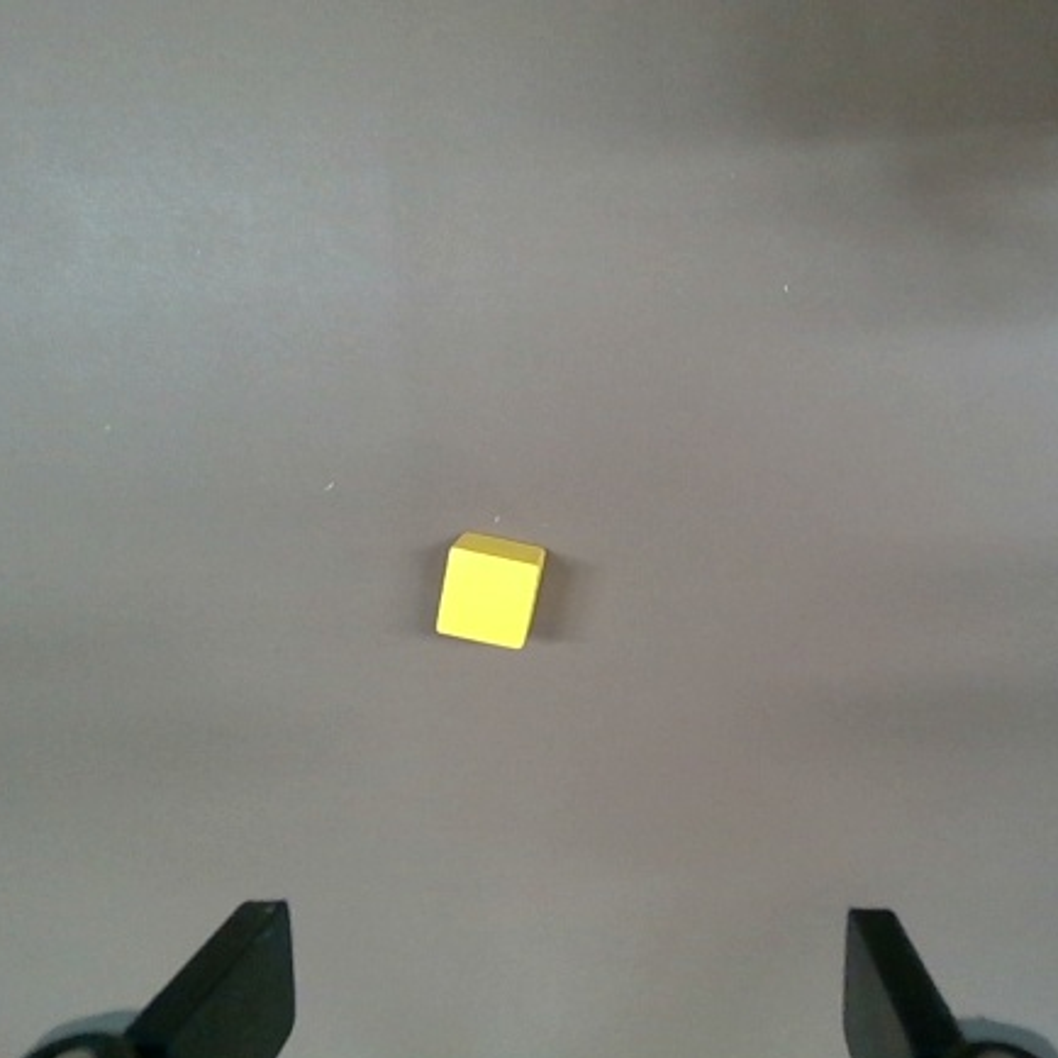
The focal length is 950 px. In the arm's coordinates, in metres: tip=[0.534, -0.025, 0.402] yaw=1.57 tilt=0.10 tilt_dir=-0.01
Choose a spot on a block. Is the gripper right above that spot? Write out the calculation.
Block: pixel (488, 593)
Where the gripper would land: (615, 545)
Error right in the image ≈ -0.068 m
Error up in the image ≈ -0.018 m
Image right, in the arm's axes = (cos(yaw), sin(yaw)) = (cos(1.57), sin(1.57)) = (0.001, 1.000)
Image up, in the arm's axes = (-sin(yaw), cos(yaw)) = (-1.000, 0.001)
Move = error right × image right + error up × image up = -0.068 × (0.001, 1.000) + (-0.018) × (-1.000, 0.001) = (0.018, -0.068) m
New position = tip + move = (0.534, -0.025) + (0.018, -0.068) = (0.552, -0.093) m
Distance to move = √(0.018² + (-0.068)²) = 0.070 m
Lined up (within 0.02 m)? 0.070 ≥ 0.02, so no
